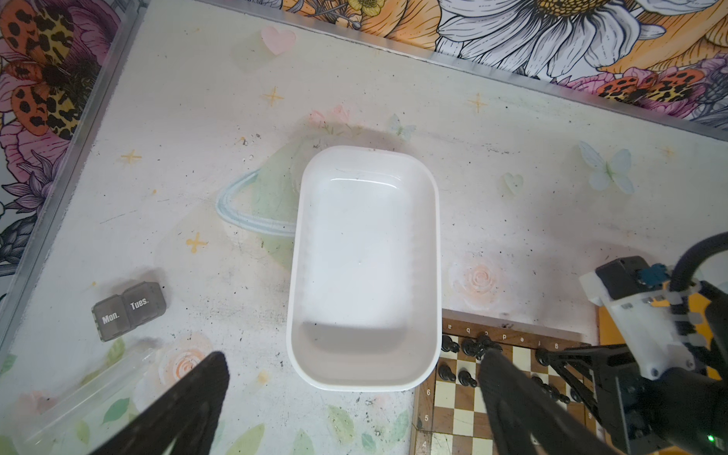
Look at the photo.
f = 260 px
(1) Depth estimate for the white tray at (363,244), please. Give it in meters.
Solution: 0.352 meters
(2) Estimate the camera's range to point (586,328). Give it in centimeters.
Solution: 39.3 centimeters
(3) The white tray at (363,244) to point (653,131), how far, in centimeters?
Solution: 58.8 centimeters
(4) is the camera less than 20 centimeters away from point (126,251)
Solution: no
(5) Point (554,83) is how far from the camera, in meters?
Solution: 0.499 meters
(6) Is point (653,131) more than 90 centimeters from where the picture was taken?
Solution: no
